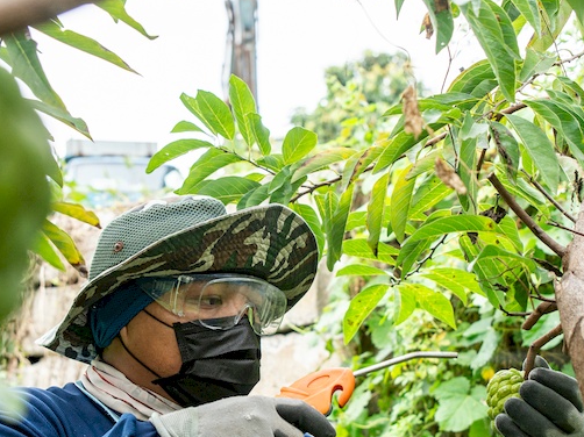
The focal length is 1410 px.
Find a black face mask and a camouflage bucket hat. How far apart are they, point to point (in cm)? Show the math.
Black face mask: at (209, 362), depth ≈ 165.6 cm
Camouflage bucket hat: at (190, 255), depth ≈ 165.3 cm
Difference in the image plane ≈ 12.7 cm
Depth difference = 165.6 - 165.3 = 0.3 cm
Straight-line distance = sqrt(difference in the image plane^2 + depth difference^2) = sqrt(12.7^2 + 0.3^2) = 12.7 cm
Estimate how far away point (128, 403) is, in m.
1.675
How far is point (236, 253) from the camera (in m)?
1.676
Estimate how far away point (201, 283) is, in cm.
168.4
